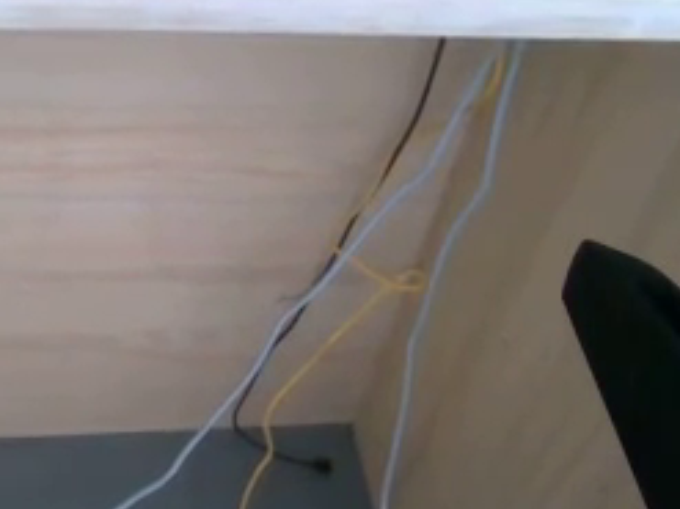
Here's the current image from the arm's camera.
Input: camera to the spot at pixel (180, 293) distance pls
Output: It's roughly 1112mm from the lens.
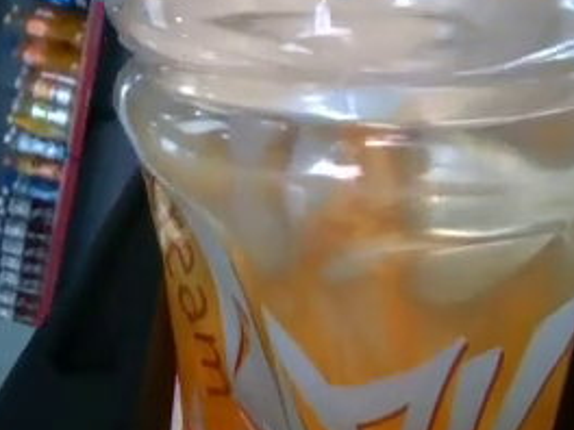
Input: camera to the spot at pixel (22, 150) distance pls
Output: It's roughly 2049mm from the lens.
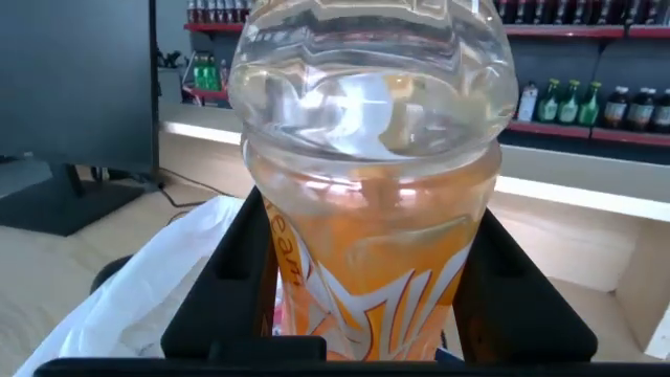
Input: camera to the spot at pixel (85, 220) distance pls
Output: It's roughly 618mm from the lens.
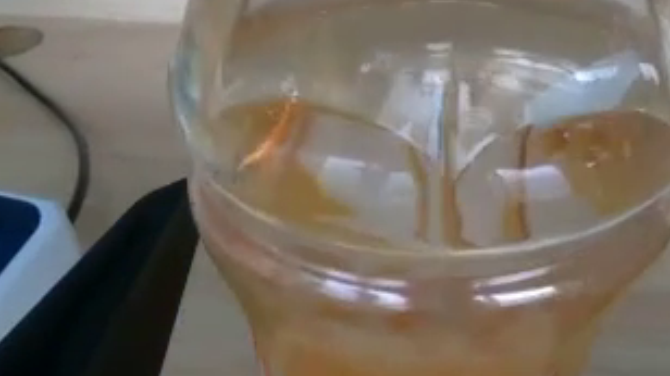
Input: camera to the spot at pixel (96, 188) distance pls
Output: It's roughly 358mm from the lens.
